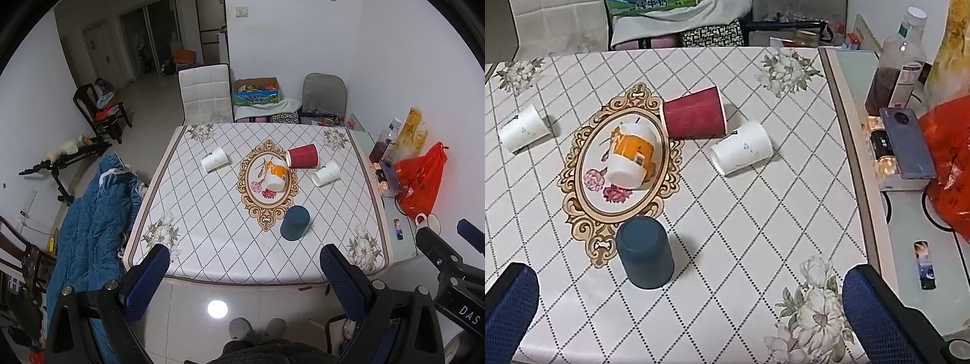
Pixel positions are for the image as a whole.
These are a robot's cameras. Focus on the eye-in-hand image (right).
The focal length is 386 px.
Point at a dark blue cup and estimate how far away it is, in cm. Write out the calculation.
Location: (644, 252)
Opposite edges: (621, 261), (670, 243)
Size in pixels = sqrt((670 - 621)^2 + (261 - 243)^2) = 52 px
Physical size ≈ 6.7 cm
Depth = focal length * physical size / size in pixels = 386 * 6.7 / 52 = 49.7 cm
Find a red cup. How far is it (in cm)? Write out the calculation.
Location: (693, 112)
Opposite edges: (665, 123), (723, 110)
Size in pixels = sqrt((723 - 665)^2 + (123 - 110)^2) = 59 px
Physical size ≈ 10.3 cm
Depth = focal length * physical size / size in pixels = 386 * 10.3 / 59 = 67.4 cm
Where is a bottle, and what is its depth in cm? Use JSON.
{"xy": [898, 64], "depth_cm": 57.4}
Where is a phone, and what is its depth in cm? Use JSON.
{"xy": [908, 144], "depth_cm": 58.8}
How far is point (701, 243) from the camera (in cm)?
58.3
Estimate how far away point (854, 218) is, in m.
0.588
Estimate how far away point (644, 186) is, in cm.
65.2
